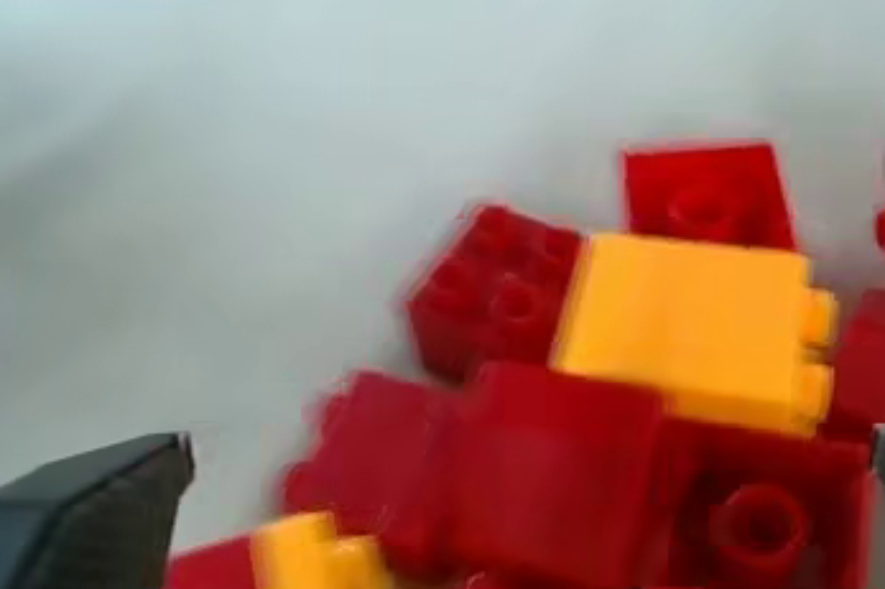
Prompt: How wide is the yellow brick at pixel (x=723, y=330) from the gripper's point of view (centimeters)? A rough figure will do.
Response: ~4 centimeters

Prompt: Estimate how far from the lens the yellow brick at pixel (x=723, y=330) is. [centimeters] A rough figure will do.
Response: ~16 centimeters

